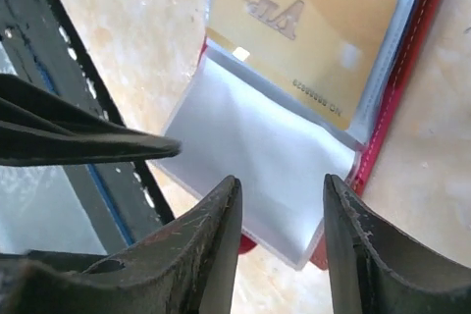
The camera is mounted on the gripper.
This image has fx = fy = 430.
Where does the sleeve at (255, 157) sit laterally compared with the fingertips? About 1.4cm left.
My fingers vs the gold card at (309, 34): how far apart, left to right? I'd say 1.0cm right.
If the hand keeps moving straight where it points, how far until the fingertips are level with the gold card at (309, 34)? Still 4.7cm.
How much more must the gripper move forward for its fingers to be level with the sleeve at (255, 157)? Around 3.6cm forward.
